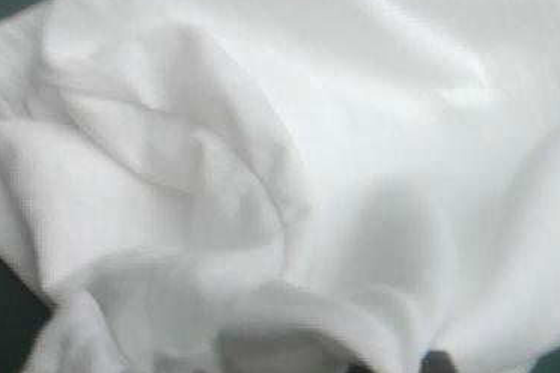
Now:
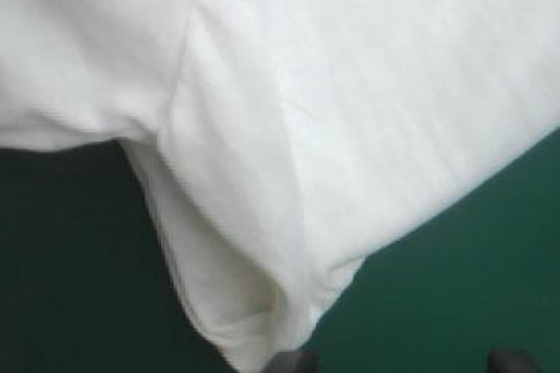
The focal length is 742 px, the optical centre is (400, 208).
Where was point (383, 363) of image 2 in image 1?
out of view
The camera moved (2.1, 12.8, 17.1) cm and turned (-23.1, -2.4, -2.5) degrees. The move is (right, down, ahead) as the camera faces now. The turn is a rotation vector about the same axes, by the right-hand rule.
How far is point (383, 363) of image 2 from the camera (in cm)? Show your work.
Same point in image 1: out of view, so can't triangulate
Depth ≈ 20.6 cm
